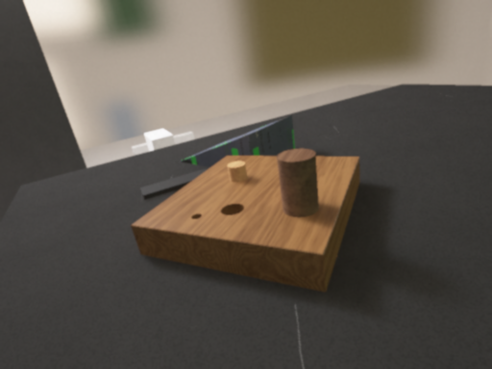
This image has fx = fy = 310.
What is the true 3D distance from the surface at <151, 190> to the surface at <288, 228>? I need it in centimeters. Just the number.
19
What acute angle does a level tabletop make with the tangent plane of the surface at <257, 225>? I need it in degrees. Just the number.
0
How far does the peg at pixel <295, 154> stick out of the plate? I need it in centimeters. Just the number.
4
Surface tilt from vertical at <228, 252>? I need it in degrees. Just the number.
0
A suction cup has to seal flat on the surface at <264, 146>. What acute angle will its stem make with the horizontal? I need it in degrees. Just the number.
0
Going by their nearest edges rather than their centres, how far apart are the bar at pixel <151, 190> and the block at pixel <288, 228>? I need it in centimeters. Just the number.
2
